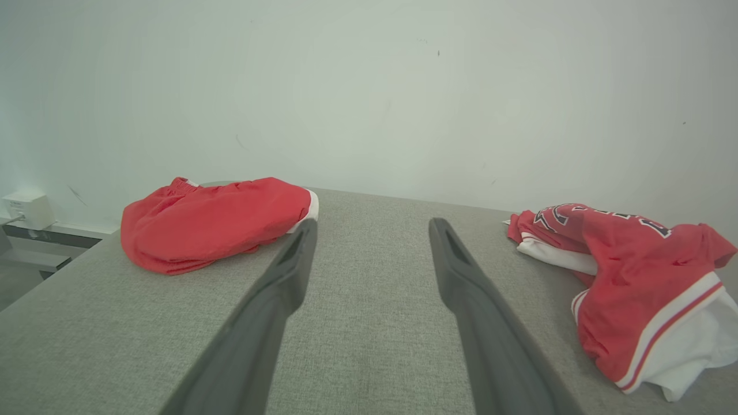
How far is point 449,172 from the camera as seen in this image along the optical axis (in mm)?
636

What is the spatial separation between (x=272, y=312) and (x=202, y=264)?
24.6 centimetres

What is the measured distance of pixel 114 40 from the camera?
53.8 centimetres

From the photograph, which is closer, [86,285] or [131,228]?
[86,285]

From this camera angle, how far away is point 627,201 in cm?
65.0

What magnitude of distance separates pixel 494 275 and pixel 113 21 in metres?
0.83

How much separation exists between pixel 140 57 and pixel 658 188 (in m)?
1.20

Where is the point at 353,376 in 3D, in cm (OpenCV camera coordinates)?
(-1.3, 11.4, 20.1)

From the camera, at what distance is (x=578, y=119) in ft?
1.90

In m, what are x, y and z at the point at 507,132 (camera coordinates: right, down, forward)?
(0.294, -0.188, 0.596)

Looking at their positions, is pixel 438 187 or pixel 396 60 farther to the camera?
pixel 438 187

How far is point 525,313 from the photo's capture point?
10.30 inches

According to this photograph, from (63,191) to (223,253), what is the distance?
78.7cm

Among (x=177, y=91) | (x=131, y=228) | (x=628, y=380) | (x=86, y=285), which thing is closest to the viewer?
(x=628, y=380)

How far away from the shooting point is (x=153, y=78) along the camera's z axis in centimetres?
56.8

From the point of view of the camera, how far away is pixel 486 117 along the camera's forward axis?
0.58 m

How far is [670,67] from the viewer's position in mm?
529

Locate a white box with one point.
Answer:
[26, 209]
